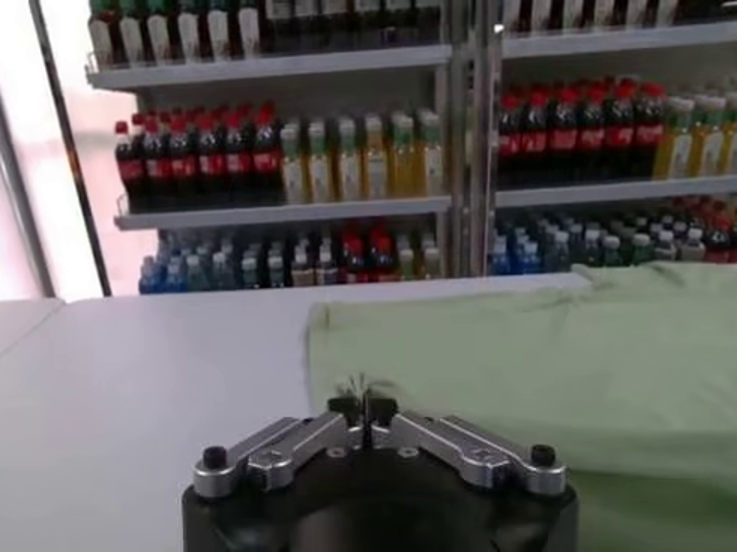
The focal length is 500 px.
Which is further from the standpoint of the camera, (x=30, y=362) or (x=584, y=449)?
(x=30, y=362)

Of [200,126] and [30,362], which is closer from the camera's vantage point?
[30,362]

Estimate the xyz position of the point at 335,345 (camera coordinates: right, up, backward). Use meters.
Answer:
(-0.033, -0.068, -0.484)

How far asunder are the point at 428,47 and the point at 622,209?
32.43 inches

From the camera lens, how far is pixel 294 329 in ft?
1.706

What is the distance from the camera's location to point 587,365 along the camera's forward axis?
44.2 cm

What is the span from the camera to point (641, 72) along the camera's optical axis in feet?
5.080

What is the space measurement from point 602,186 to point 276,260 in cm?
86.8

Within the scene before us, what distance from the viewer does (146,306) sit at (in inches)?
22.87

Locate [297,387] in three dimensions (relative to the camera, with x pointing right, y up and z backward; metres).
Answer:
(-0.062, -0.098, -0.428)

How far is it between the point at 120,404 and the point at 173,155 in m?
0.964

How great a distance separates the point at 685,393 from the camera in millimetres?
400

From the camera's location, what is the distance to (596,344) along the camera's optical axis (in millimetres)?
472

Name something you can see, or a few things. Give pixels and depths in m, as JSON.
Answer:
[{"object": "shirt", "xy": [602, 375], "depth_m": 0.427}]

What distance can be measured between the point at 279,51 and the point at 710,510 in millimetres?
1214

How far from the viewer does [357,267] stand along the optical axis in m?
1.345

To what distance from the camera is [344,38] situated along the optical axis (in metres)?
1.210

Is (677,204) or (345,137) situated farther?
(677,204)
